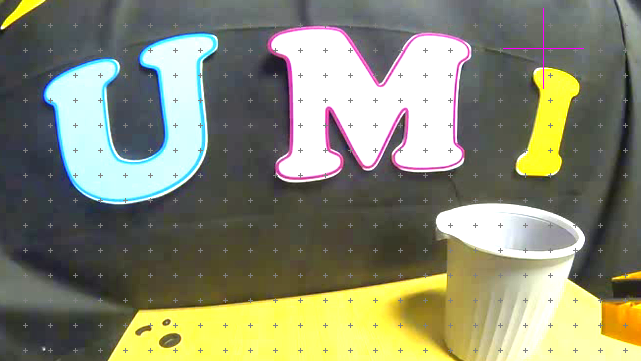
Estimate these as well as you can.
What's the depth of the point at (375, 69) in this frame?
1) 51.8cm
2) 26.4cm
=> 1
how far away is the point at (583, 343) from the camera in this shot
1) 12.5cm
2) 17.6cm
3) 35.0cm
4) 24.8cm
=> 3
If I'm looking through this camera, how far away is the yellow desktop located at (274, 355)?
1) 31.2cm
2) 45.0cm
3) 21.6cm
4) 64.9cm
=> 2
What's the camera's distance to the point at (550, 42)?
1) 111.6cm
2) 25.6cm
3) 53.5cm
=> 3
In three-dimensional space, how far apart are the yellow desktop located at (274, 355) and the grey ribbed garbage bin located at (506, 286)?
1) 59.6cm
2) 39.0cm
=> 2
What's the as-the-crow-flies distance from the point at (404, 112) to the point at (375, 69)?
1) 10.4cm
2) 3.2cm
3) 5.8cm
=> 1
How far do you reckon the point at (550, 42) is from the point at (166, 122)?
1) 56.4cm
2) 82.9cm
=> 2
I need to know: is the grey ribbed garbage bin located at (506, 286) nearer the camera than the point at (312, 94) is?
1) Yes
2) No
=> 1
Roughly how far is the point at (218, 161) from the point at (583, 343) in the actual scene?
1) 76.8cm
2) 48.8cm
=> 1
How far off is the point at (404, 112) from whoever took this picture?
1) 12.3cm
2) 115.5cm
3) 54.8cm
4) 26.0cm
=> 3
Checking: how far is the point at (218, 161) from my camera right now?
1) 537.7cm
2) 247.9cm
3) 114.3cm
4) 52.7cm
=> 4
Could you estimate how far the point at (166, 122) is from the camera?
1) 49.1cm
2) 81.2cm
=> 1
